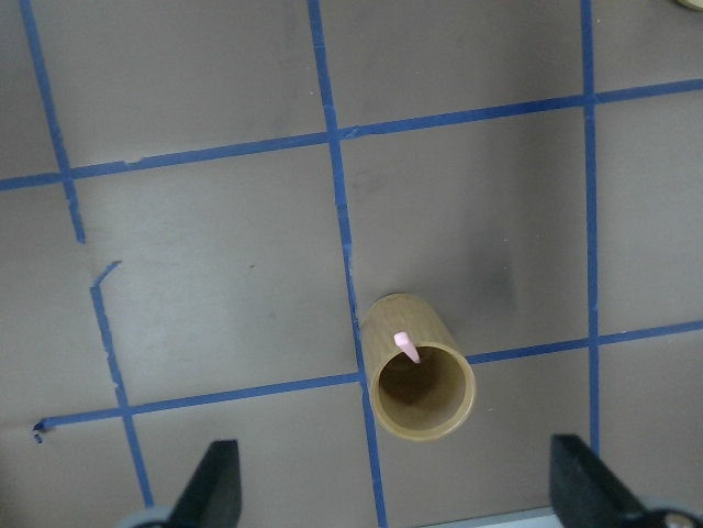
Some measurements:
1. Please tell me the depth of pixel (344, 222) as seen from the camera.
approx. 48.2 cm
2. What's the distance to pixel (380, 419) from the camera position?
approx. 38.9 cm
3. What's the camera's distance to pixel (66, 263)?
approx. 48.0 cm
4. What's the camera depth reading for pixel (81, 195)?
approx. 46.6 cm
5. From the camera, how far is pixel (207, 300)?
approx. 49.4 cm
